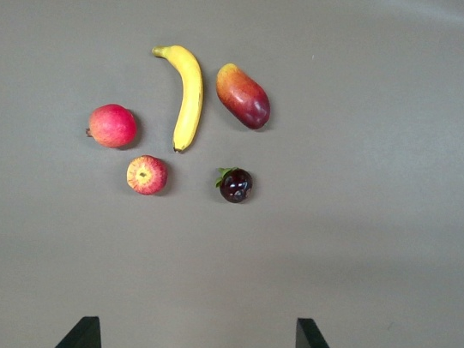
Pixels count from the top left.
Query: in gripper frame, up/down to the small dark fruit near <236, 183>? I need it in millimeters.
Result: up: 70
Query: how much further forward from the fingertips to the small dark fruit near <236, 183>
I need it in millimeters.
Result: 416
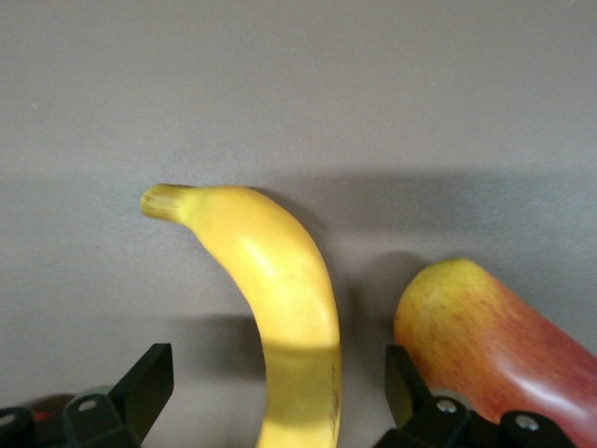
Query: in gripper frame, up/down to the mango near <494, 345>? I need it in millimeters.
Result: up: 22
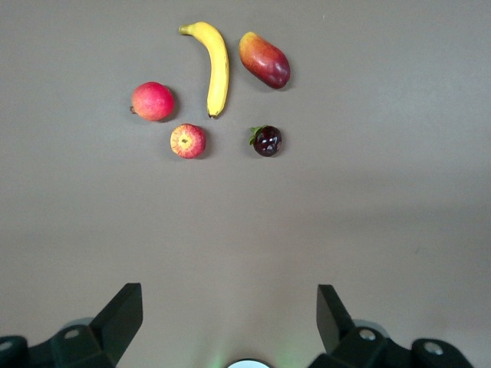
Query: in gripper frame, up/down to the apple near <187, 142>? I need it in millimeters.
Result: up: 113
